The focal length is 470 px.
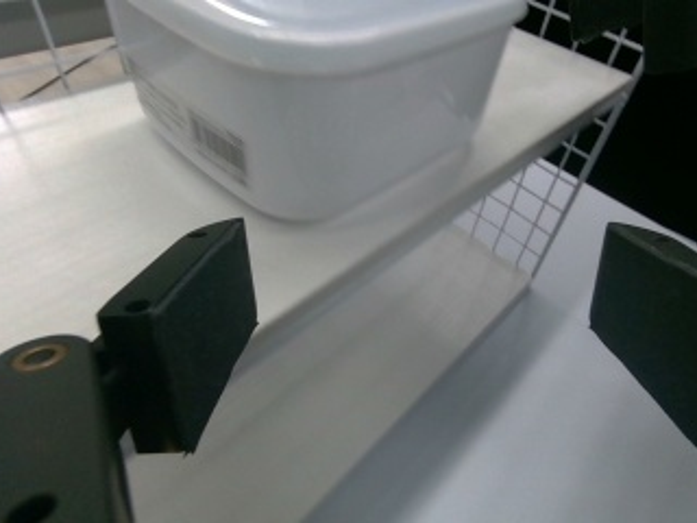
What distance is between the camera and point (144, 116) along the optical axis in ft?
0.672

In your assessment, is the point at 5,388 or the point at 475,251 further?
the point at 475,251

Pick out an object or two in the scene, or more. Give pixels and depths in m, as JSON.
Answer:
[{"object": "container", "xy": [301, 88], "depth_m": 0.123}]

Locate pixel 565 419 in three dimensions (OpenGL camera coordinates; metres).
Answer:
(0.159, -0.116, -0.332)

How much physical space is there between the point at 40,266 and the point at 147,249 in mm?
29

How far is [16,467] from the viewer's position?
0.052m

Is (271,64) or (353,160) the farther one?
(353,160)

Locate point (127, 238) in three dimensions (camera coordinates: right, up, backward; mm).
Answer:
(-70, 7, -156)

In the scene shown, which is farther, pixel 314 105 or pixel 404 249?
pixel 404 249

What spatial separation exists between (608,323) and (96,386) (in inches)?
3.62

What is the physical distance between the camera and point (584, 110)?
0.782ft

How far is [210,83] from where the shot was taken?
0.139m

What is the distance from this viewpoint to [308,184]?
147mm

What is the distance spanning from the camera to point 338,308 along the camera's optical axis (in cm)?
37.1

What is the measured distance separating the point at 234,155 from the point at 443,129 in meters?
0.080

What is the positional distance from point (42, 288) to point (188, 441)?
0.290 feet

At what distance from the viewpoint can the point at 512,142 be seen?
0.681 feet

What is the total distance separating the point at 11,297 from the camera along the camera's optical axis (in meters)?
0.137
